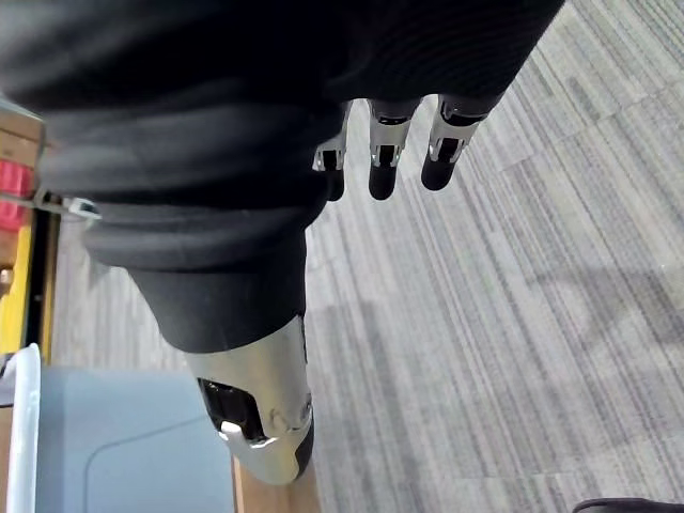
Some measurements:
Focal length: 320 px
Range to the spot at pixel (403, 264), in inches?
25.0
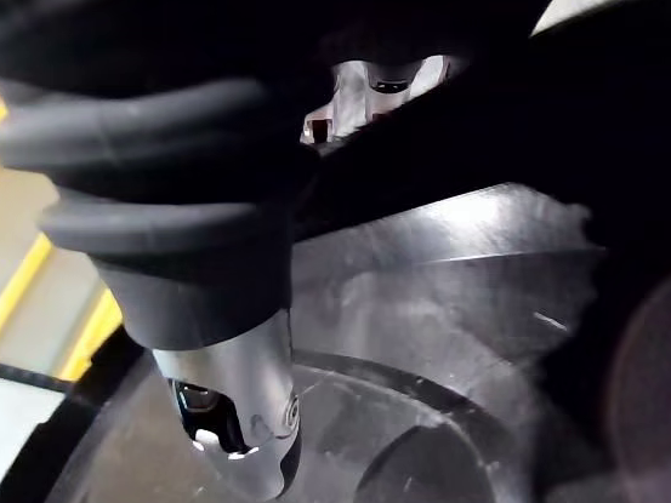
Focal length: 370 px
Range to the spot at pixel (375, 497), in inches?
3.3
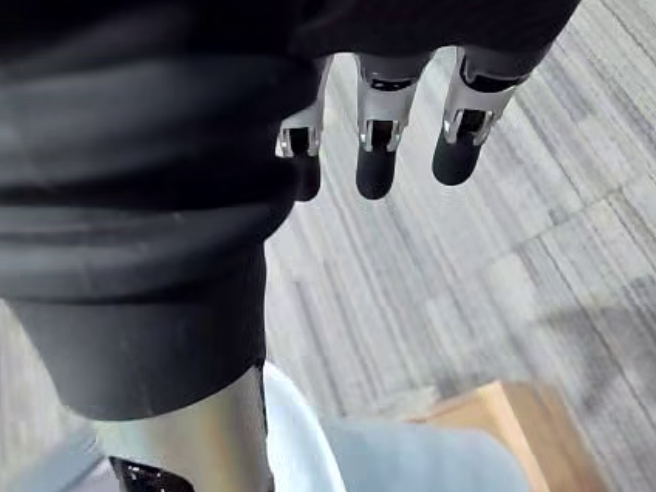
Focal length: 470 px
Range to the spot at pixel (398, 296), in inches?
27.8
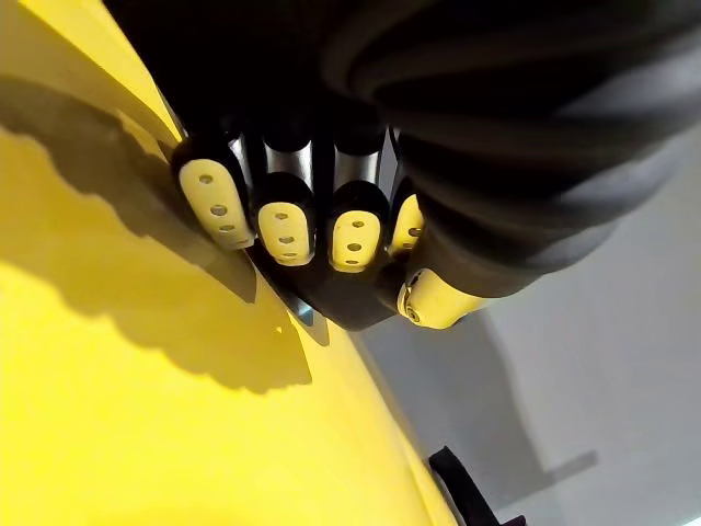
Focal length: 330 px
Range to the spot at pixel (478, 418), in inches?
34.1
